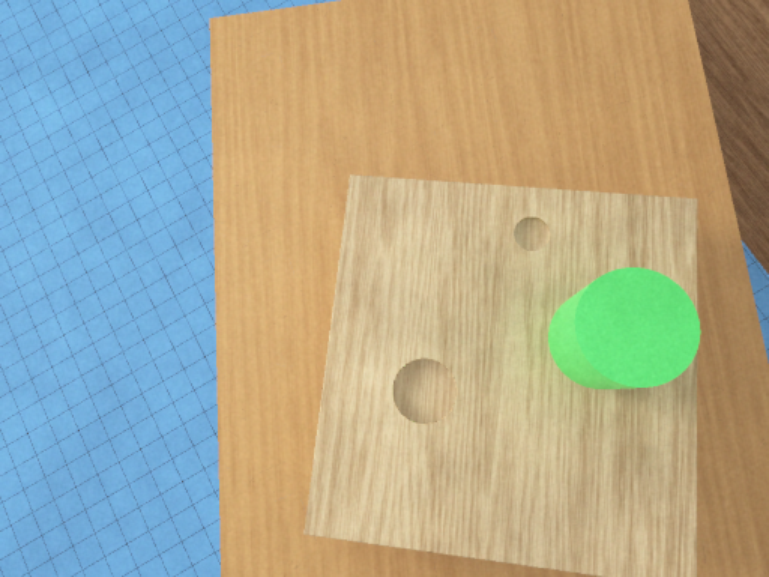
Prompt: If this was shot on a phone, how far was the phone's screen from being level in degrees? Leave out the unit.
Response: 12

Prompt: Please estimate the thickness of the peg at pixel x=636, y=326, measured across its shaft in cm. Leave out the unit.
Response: 5.5

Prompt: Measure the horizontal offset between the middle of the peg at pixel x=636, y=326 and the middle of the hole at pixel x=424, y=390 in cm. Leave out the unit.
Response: 10.1

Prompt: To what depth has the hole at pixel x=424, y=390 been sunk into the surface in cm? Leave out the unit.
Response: 0.8

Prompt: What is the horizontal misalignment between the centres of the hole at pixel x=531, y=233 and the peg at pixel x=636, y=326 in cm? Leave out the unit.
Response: 7.0

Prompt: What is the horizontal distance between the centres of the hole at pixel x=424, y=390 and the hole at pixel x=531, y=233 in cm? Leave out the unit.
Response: 11.0

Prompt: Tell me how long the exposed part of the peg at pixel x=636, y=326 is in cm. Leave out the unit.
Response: 5.9

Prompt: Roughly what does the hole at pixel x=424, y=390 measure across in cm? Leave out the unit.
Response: 3.6

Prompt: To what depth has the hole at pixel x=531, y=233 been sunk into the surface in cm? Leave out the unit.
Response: 0.5

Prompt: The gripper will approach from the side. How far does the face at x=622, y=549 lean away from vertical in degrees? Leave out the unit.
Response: 90

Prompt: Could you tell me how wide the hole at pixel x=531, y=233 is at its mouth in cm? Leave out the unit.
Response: 2.1

